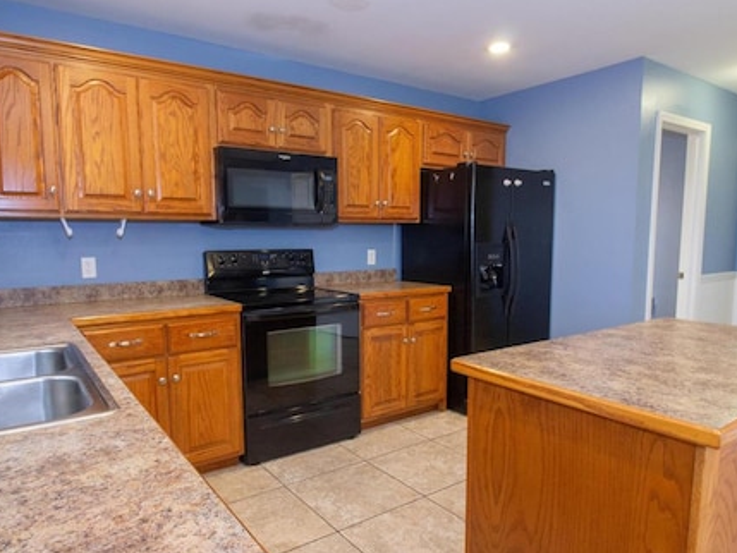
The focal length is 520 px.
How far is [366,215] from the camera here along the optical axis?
3.61 m

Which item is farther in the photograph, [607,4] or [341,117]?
[341,117]

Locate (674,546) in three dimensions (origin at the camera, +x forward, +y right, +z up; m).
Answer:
(1.09, 0.65, -0.57)

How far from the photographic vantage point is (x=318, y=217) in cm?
331

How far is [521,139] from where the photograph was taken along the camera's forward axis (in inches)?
169

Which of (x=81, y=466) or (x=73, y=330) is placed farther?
(x=73, y=330)

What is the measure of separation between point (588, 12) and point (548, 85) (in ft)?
4.08

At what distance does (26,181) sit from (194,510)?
2363 mm

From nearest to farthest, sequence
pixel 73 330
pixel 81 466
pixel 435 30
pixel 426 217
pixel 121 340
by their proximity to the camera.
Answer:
pixel 81 466, pixel 73 330, pixel 121 340, pixel 435 30, pixel 426 217

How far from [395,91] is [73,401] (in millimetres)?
3382

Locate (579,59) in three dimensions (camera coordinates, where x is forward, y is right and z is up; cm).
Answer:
(354, 139, 142)

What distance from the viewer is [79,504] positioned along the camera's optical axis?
72 centimetres

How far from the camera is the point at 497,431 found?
1.44 metres

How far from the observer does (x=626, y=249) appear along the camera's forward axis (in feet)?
11.7

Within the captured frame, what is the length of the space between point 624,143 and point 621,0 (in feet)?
3.60

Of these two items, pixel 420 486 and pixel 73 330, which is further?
pixel 420 486

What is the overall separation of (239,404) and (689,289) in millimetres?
3547

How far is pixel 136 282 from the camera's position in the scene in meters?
3.02

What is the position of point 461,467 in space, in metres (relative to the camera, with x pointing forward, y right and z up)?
(2.86, 0.51, -1.07)

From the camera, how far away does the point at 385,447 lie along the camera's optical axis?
314 cm

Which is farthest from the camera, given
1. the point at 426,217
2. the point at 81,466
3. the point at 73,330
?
the point at 426,217

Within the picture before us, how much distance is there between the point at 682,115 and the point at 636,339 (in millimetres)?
2760

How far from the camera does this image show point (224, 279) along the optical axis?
3.25 metres
